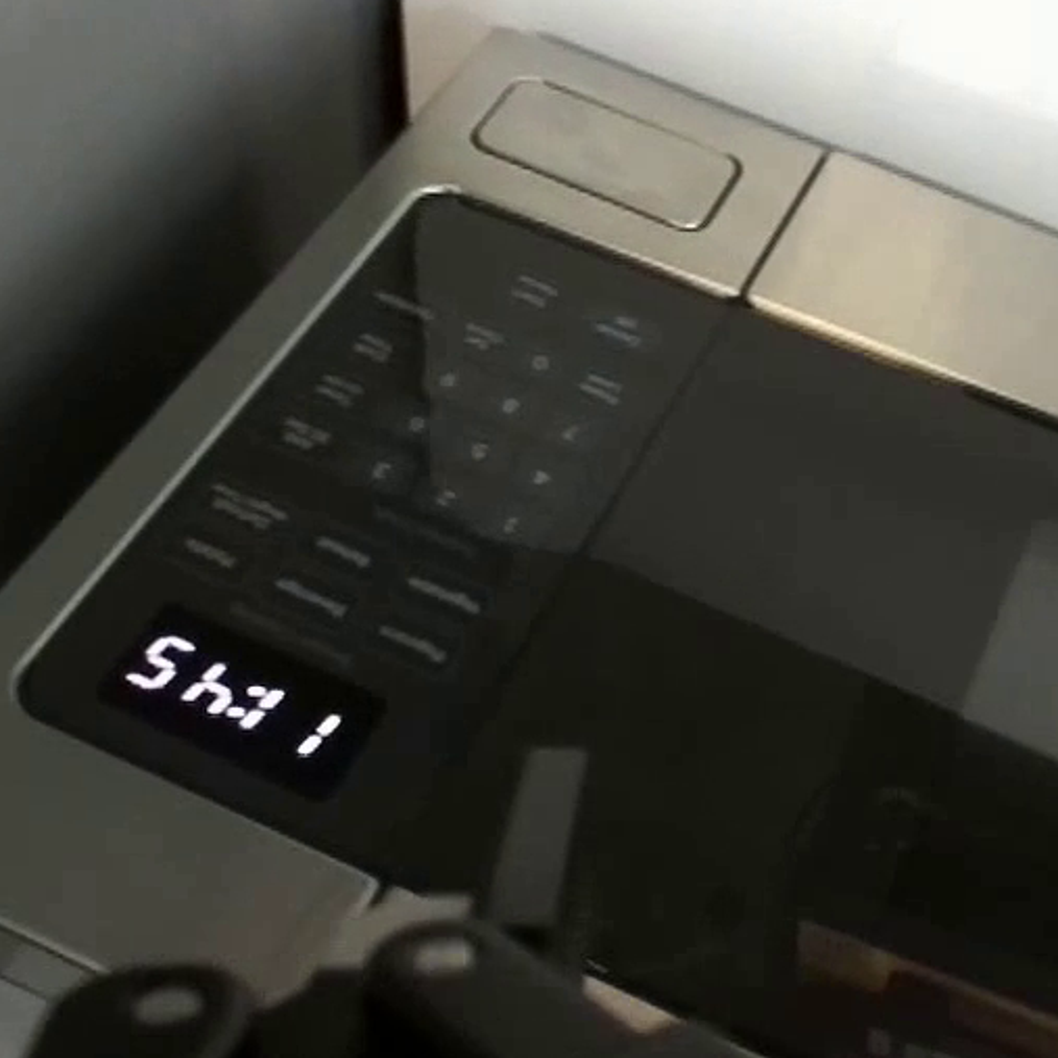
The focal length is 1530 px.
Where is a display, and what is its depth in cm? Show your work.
Location: (247, 702)
Edge pixels: (131, 649), (357, 752)
Size in pixels = sqrt((357 - 131)**2 + (752 - 649)**2) = 248 px
Physical size ~ 5.0 cm
Distance from the camera = focal length * physical size / size in pixels = 1530 * 5.0 / 248 = 30.8 cm
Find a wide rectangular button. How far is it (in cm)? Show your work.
Location: (554, 132)
Edge pixels: (494, 107), (720, 199)
Size in pixels = sqrt((720 - 494)**2 + (199 - 107)**2) = 244 px
Physical size ~ 6.4 cm
Distance from the camera = focal length * physical size / size in pixels = 1530 * 6.4 / 244 = 40.1 cm
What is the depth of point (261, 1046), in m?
0.109
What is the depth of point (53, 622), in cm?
30.6
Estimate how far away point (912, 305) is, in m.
0.385
